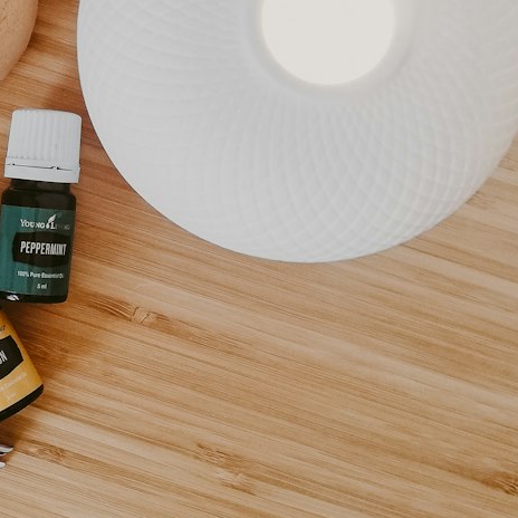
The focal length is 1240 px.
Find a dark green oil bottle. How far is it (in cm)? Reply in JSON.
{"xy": [39, 208], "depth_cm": 38.8}
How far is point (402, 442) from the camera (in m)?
0.401
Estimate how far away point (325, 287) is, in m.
0.407
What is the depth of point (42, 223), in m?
0.387
